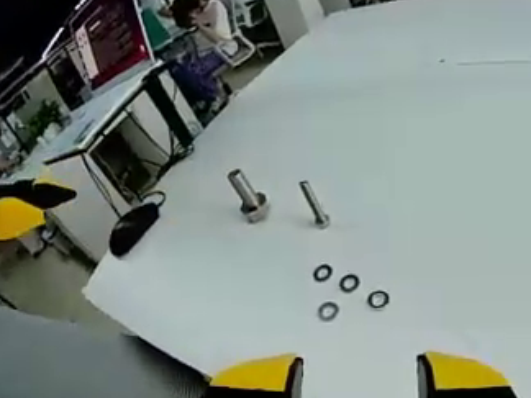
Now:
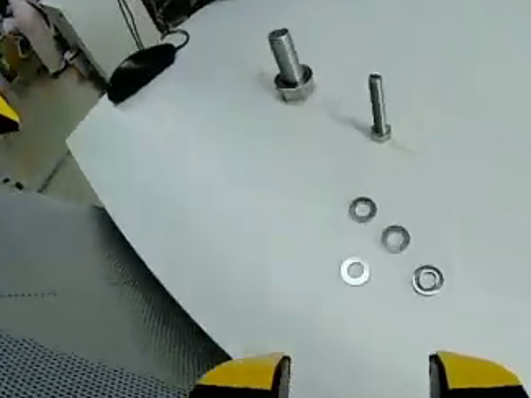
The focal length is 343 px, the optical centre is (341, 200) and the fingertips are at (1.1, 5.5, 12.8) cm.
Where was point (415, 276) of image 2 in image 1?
[368, 301]
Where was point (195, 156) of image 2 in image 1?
[195, 276]
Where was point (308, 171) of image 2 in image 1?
[279, 261]
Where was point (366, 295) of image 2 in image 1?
[338, 325]
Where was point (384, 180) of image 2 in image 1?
[332, 251]
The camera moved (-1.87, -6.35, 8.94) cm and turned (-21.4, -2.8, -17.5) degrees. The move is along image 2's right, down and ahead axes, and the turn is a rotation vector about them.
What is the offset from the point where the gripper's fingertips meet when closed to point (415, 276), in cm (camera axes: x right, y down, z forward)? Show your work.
In image 1: (368, 301)
Lens distortion: small
With the camera's turn undone = (368, 301) rotated by (21.4, 2.8, 17.5) degrees = (372, 178)
Shift in y = 178 - 276 = -98 px
Pixels from centre = 178 - 200 = -22 px
Depth = (focal length · move down - pixels from centre · move ahead) / shift = (343 · (-6.35) - (-22) · 8.94) / (-98) = (-2178.05 - (-196.68)) / (-98) = -1981.37 / (-98) = 20.2 cm
Right of the camera ≈ 4.5 cm
Down from the camera ≈ 4.6 cm
From the fingertips = (right, down, depth) - fingertips = (4.5, 4.6, 20.2) - (1.1, 5.5, 12.8) = (3.4, -0.9, 7.4) cm
Would the fingertips close on that exact spot? no
